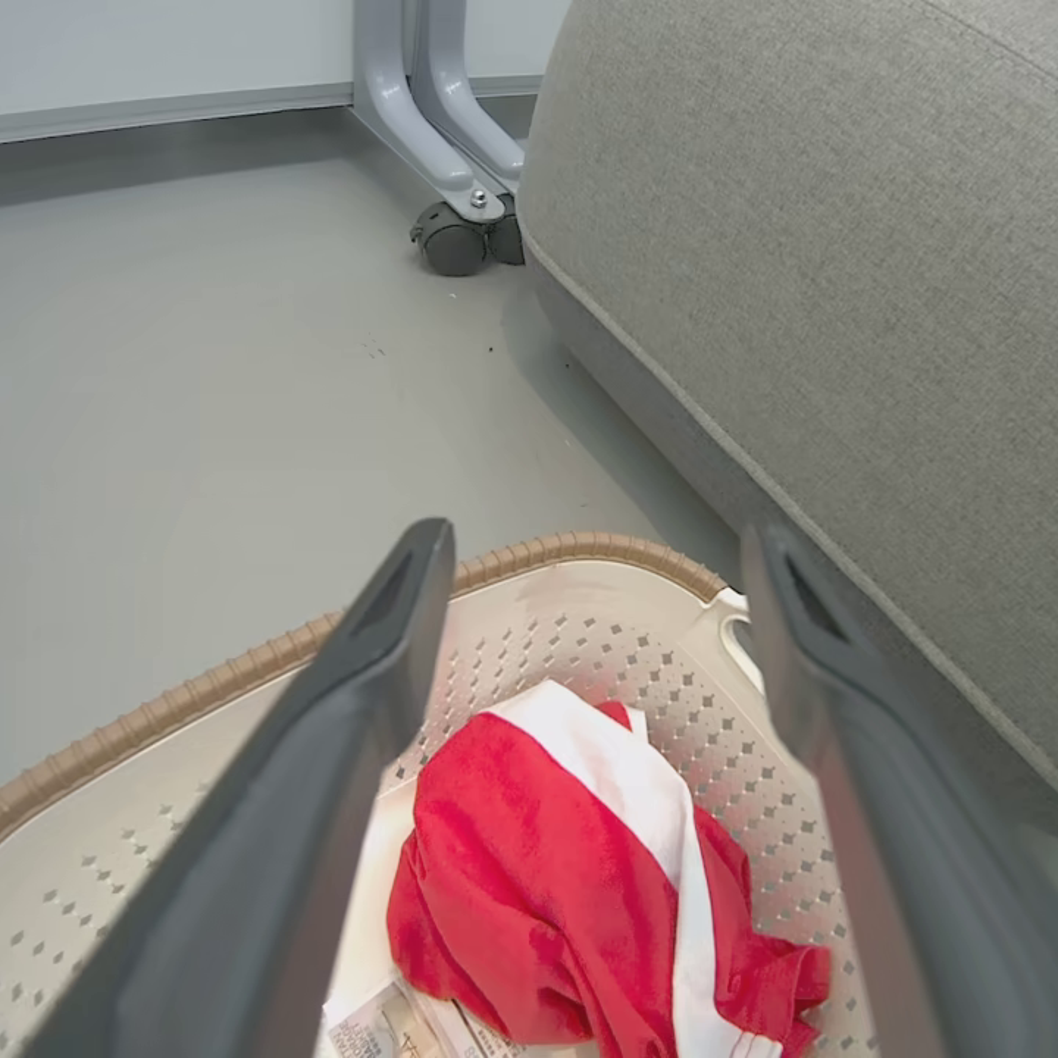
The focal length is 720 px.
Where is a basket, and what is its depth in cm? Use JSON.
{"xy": [585, 612], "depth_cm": 32.1}
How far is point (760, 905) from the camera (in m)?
0.324
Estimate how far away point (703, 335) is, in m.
0.393
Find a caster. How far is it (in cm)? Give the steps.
Location: (448, 237)
Edge pixels: (417, 223), (481, 263)
Span in pixels = sqrt((481 - 417)^2 + (263 - 223)^2) = 75 px
Actual span: about 6.3 cm
Depth = focal length * actual span / span in pixels = 720 * 6.3 / 75 = 60.5 cm
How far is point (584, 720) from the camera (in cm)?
32.8
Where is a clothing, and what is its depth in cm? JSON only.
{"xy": [572, 883], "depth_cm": 28.7}
